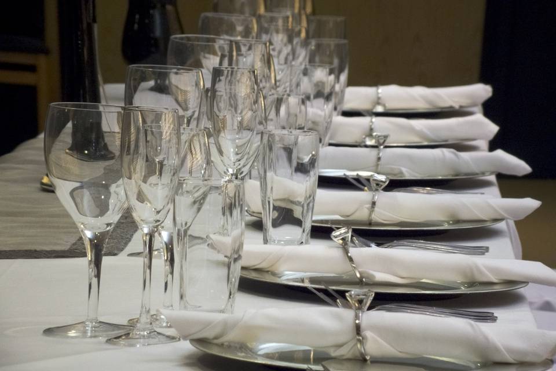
What is the true length of the silver serving tray at (380,286), not its size in pixels? -> In real life, the silver serving tray at (380,286) is about 283 mm long.
The champagne flute at (148,196) or the white folded napkin at (402,206): which one's larger? -> Between the champagne flute at (148,196) and the white folded napkin at (402,206), the one that would be longer end to end is the white folded napkin.
Please tell me whether the white folded napkin at (402,206) or the champagne flute at (148,196) is farther from the camera. -> Seen from the camera, of the white folded napkin at (402,206) and the champagne flute at (148,196) the further one is the white folded napkin.
Say the depth of the napkin ring at (359,309). -> Relative to the camera, the napkin ring at (359,309) sits at a depth of 1093 mm.
What's the biggest dimension of the napkin ring at (359,309)? -> The real-world length of the napkin ring at (359,309) comes to approximately 59 mm.
